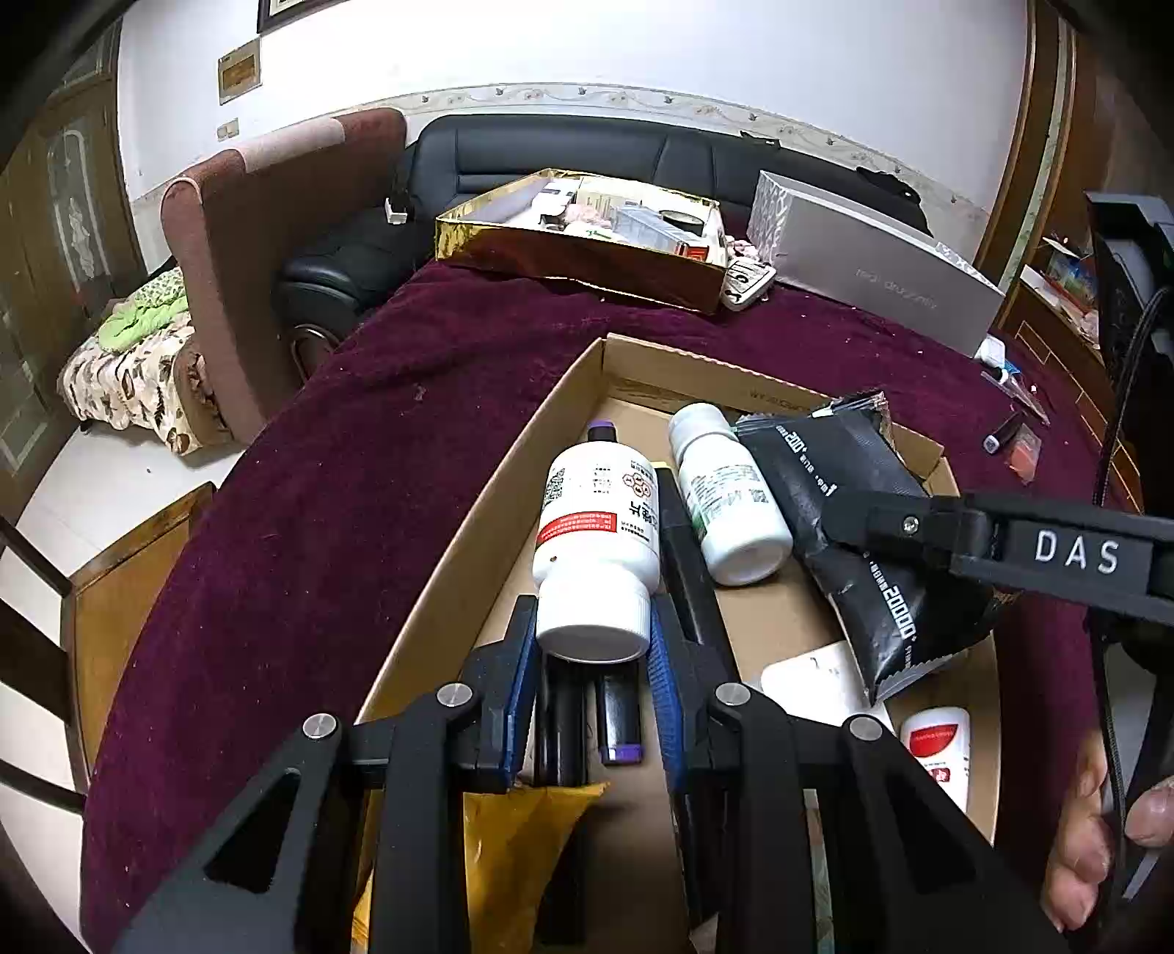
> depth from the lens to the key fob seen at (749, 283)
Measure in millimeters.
It's roughly 339mm from the lens.
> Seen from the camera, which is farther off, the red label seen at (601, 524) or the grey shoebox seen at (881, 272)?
That would be the grey shoebox.
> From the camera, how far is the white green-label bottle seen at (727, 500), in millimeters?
It's about 158mm away.
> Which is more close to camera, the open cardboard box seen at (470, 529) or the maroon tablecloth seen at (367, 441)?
The closer one is the open cardboard box.
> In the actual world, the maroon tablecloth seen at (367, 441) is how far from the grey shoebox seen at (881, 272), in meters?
Best guess: 0.470m.
